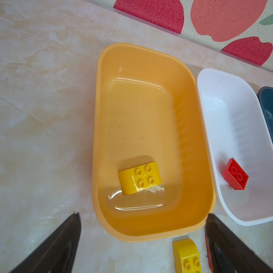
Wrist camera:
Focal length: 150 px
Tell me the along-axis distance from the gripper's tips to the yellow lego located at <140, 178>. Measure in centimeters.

10.9 centimeters

